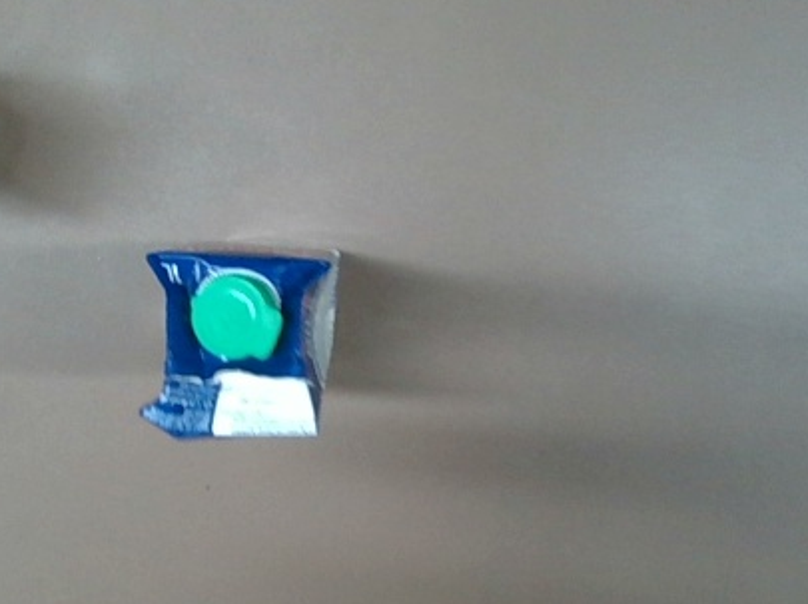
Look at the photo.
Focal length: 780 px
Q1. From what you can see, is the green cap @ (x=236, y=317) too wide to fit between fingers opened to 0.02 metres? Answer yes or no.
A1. Yes.

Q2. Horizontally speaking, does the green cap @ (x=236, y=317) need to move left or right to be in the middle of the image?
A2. Right.

